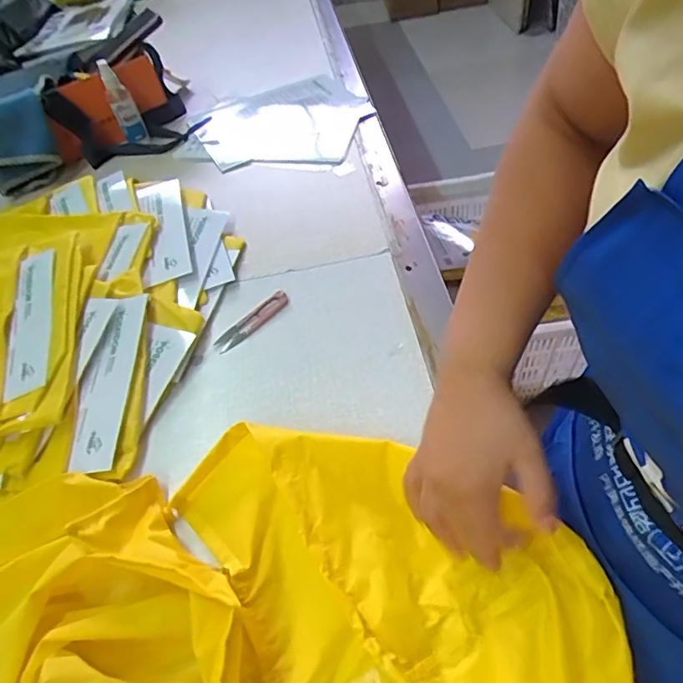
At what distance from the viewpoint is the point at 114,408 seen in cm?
52.7

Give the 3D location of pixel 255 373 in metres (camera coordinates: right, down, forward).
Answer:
(-0.093, 0.035, 0.562)

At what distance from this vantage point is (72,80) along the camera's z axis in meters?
0.804

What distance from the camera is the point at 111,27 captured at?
1.153 m

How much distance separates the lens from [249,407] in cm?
53.4

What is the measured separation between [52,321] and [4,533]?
0.761 feet

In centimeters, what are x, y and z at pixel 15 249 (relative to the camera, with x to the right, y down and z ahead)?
(-43.0, -12.2, 68.5)

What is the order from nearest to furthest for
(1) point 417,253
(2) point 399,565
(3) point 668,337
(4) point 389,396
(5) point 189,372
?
(3) point 668,337 < (2) point 399,565 < (4) point 389,396 < (5) point 189,372 < (1) point 417,253

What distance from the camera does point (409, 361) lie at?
21.43 inches

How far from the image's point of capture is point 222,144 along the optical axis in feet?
3.035

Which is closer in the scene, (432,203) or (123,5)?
(123,5)

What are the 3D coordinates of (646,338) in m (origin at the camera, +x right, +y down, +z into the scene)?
(0.119, -0.001, 0.202)

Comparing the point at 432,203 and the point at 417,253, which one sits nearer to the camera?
the point at 417,253

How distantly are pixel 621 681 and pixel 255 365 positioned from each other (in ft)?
1.341

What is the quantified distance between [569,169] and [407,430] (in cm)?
26.2

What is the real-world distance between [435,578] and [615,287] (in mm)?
283

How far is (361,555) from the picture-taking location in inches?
16.06

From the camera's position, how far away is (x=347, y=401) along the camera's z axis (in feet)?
1.715

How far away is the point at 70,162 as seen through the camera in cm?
84.3

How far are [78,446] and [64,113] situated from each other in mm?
569

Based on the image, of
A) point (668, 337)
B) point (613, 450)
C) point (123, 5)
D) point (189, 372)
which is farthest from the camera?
point (123, 5)

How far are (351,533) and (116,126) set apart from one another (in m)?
0.769

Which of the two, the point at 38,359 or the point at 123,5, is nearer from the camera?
the point at 38,359
